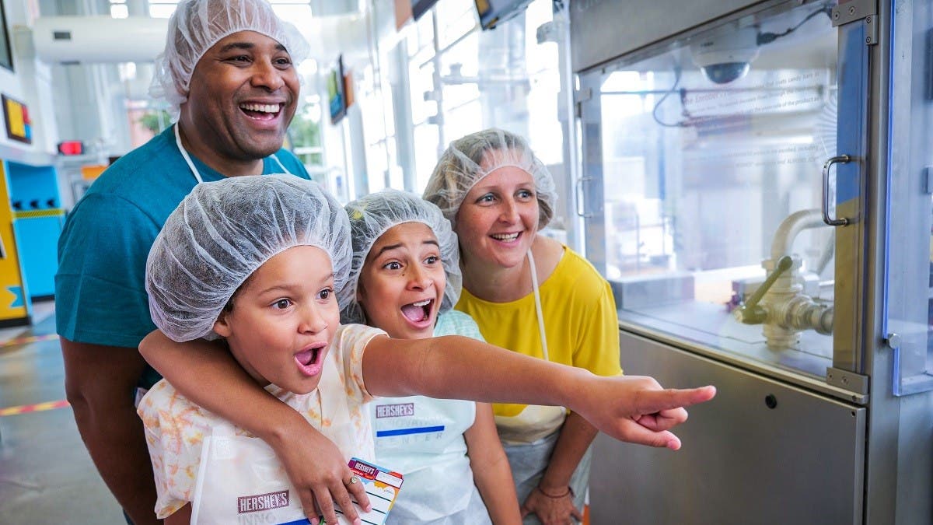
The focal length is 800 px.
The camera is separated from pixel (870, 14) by 124.5 centimetres.
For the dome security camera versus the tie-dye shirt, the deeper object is the dome security camera.
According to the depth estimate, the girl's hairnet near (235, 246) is 99.3 centimetres from the camera.
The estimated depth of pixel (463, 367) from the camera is 93.3 centimetres.
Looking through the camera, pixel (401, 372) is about 98.3 centimetres away.
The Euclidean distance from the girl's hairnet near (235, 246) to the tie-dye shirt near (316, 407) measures 24.4 centimetres.
